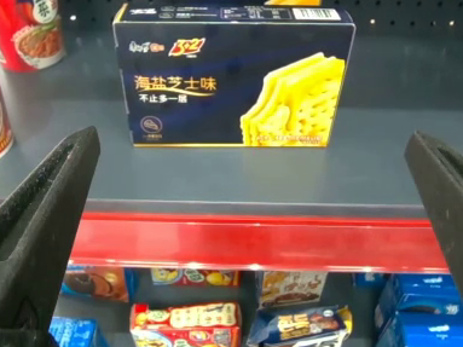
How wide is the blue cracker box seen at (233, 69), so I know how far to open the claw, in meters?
0.102 m or so.
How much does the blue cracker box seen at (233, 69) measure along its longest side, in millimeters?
It's about 157 mm long.
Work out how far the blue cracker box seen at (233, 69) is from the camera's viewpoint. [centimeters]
Maybe 27.6 cm.
